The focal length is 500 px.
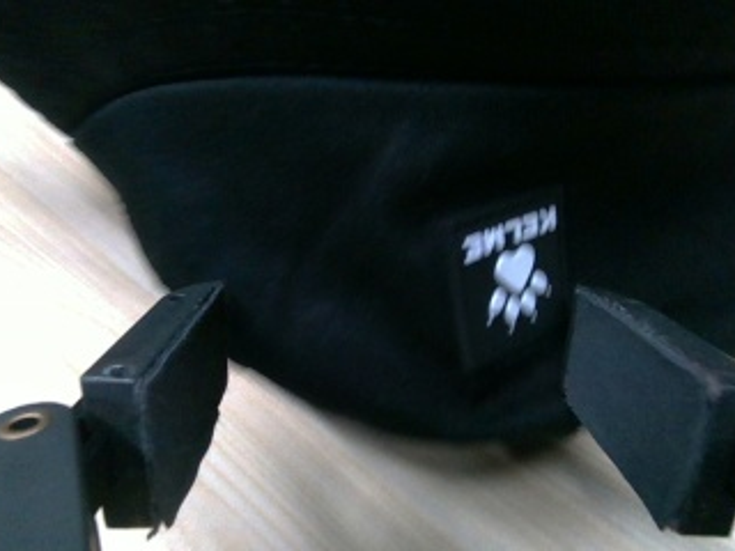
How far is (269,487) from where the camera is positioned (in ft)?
0.46

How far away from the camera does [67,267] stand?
0.21 m

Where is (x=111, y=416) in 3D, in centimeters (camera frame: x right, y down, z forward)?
(-3.3, 1.8, 6.2)

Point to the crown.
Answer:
(320, 205)

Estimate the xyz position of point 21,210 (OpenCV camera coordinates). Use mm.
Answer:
(-175, -33, 244)

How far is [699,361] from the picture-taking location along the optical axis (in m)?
0.07

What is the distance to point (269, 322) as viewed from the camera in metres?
0.10

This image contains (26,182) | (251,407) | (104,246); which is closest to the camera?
(251,407)

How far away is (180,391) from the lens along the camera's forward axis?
7.2 cm

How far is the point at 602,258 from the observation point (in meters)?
0.10

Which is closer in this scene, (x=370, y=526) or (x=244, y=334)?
(x=244, y=334)

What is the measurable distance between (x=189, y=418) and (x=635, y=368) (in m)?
0.07

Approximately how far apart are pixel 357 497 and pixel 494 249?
3.30 inches

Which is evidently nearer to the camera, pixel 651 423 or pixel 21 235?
pixel 651 423

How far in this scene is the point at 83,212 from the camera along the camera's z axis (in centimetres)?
24.0

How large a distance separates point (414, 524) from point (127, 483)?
8.8cm

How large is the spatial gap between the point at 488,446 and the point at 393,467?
2.8 centimetres

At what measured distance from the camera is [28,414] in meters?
0.06
